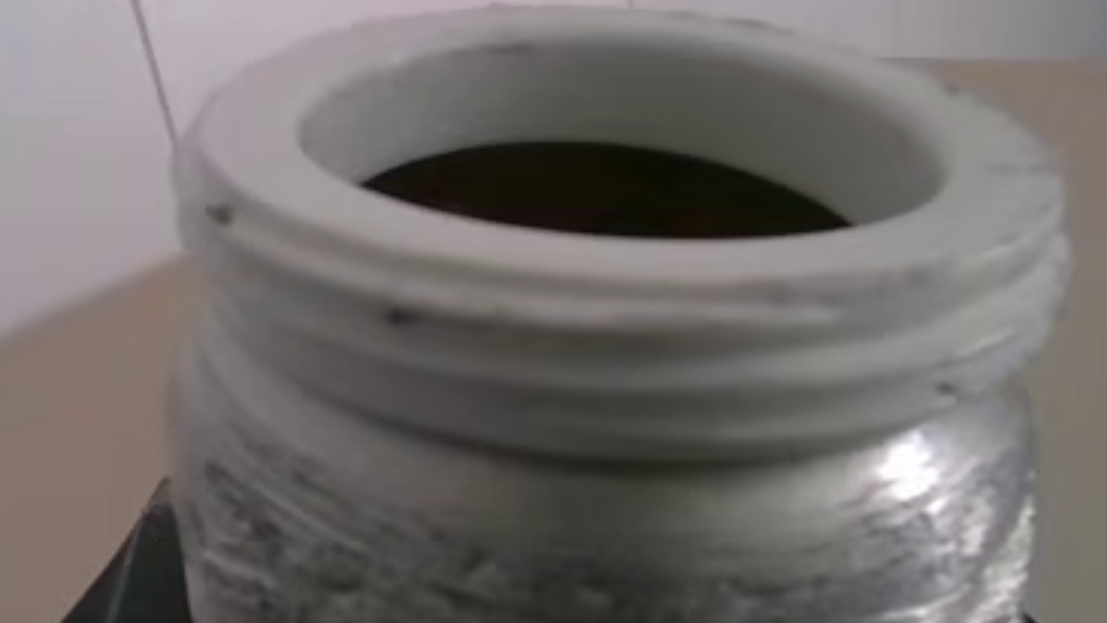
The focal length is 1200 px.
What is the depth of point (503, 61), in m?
0.07
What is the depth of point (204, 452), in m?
0.06
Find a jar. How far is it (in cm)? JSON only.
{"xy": [558, 455], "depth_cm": 5.2}
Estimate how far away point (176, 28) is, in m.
0.66
